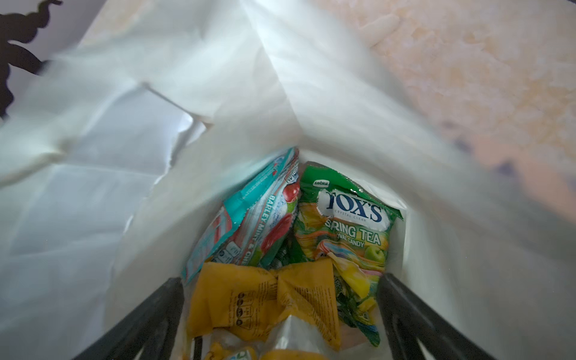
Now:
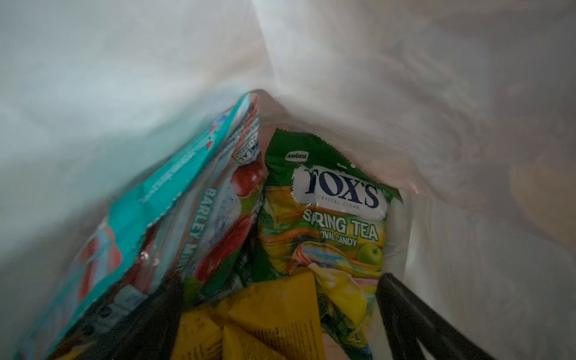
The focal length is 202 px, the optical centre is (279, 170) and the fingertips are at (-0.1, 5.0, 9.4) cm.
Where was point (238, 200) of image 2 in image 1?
[285, 203]
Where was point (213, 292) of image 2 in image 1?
[266, 264]
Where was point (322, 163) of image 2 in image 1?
[339, 188]
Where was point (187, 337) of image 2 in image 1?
[257, 276]
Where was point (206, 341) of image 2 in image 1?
[269, 281]
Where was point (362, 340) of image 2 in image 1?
[369, 320]
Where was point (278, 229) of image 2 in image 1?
[308, 231]
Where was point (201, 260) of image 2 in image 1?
[264, 238]
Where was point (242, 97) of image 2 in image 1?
[290, 149]
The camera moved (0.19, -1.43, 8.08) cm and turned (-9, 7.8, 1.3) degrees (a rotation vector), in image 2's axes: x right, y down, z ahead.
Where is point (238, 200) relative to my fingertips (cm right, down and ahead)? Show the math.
Match in image 1: (285, 203)
Lens distortion: small
Corrected for the turn = (285, 203) rotated by (9, -7.8, -1.3) degrees = (258, 171)
Disparity in y = 171 - 200 = -29 px
Pixels from centre = 171 - 170 = 1 px
Depth = (focal length * move down - pixels from centre * move ahead) / disparity = (202 * (-1.43) - 1 * 8.08) / (-29) = (-288.86 - 8.08) / (-29) = -296.94 / (-29) = 10.2 cm
Right of the camera = (x - centre x) * depth / focal length = (238 - 279) * 10.2 / 202 = -2.1 cm
Down from the camera = (y - centre y) * depth / focal length = (200 - 170) * 10.2 / 202 = 1.5 cm
From the fingertips = (right, down, depth) - fingertips = (-2.1, 1.5, 10.2) - (-0.1, 5.0, 9.4) = (-2.0, -3.5, 0.8) cm
Would the fingertips close on that exact spot? no
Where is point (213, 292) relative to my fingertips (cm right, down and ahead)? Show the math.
Match in image 1: (266, 264)
Lens distortion: small
Corrected for the turn = (266, 264) rotated by (9, -7.8, -1.3) degrees = (241, 229)
Disparity in y = 229 - 292 = -63 px
Pixels from centre = 229 - 170 = 59 px
Depth = (focal length * move down - pixels from centre * move ahead) / disparity = (202 * (-1.43) - 59 * 8.08) / (-63) = (-288.86 - 476.72) / (-63) = -765.58 / (-63) = 12.2 cm
Right of the camera ~ -4.0 cm
Down from the camera ~ 6.9 cm
From the fingertips = (right, down, depth) - fingertips = (-4.0, 6.9, 12.2) - (-0.1, 5.0, 9.4) = (-3.9, 1.9, 2.8) cm
Would the fingertips close on that exact spot? no
